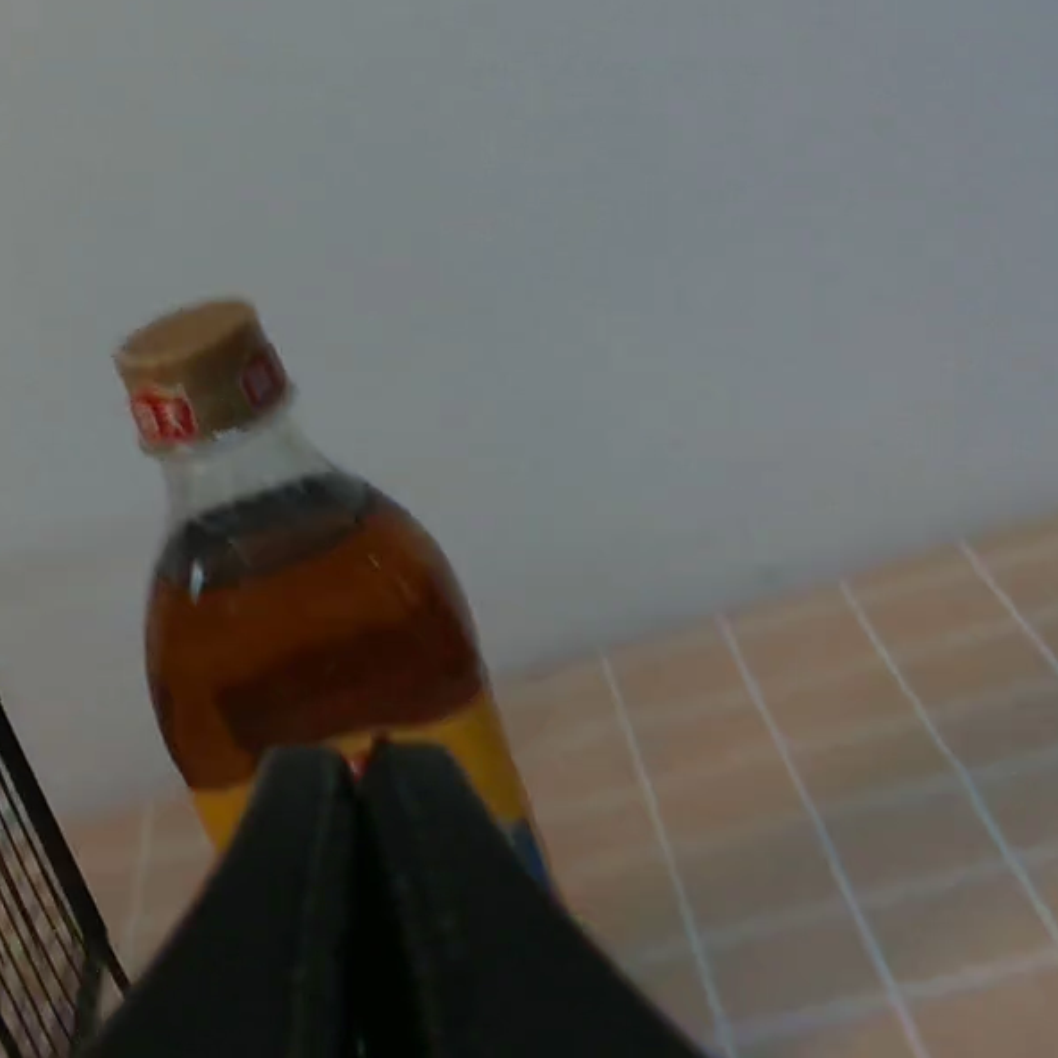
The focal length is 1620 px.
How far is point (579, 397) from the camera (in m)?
0.612
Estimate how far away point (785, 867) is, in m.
0.518
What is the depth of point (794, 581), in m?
0.654
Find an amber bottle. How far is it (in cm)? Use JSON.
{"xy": [302, 613], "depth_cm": 35.4}
